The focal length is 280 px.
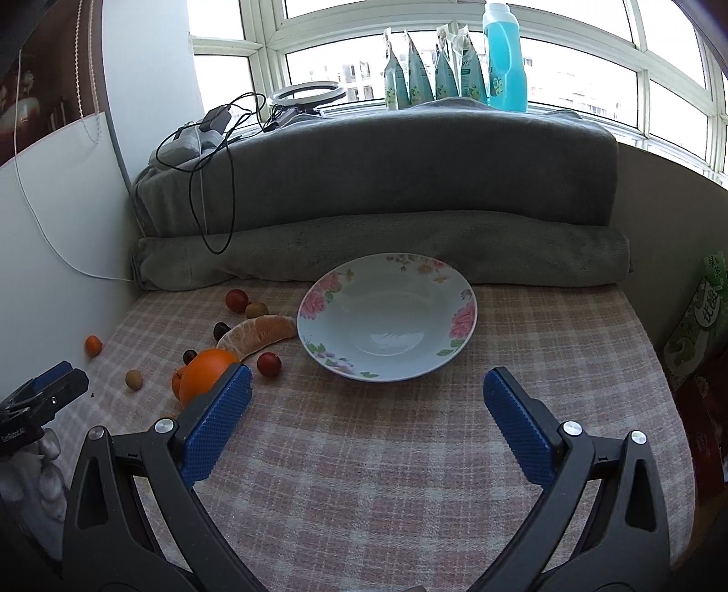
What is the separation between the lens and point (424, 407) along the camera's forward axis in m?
0.216

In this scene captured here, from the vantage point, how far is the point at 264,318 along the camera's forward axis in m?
0.299

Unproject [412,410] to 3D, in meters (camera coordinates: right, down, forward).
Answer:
(0.038, 0.102, 0.216)

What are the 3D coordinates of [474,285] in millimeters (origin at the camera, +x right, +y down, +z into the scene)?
(133, -2, 326)

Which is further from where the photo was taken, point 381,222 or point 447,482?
point 381,222

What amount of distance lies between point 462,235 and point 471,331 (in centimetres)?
12.9

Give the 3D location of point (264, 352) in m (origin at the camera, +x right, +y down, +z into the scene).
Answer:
(-0.113, 0.072, 0.291)

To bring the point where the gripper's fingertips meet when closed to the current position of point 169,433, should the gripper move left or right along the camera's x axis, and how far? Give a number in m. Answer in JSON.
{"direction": "left", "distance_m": 0.058}

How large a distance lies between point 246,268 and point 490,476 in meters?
0.384

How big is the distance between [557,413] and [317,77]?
1.214 meters

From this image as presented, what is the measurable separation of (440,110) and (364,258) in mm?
205

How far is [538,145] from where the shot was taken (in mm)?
247

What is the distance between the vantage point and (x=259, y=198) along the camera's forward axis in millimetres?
365

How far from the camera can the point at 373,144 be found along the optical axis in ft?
0.974

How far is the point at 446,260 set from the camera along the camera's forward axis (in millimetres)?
323

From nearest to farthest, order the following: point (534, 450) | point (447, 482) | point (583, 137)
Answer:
point (534, 450), point (447, 482), point (583, 137)

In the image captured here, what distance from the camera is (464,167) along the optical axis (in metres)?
0.290

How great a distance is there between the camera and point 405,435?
19.9 centimetres

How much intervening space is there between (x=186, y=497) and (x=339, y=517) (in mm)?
162

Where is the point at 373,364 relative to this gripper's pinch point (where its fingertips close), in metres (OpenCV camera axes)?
(0.006, 0.031, 0.111)

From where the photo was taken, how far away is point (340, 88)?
70.5 cm

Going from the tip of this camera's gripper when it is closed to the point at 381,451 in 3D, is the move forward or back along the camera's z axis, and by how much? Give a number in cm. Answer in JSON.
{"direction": "forward", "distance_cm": 6.2}

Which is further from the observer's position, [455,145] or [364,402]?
[455,145]

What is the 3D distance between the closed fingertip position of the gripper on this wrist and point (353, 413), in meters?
0.117

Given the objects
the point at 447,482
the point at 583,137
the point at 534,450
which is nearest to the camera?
the point at 534,450

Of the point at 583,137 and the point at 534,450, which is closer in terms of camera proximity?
the point at 534,450

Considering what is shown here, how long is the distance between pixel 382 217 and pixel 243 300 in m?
0.209
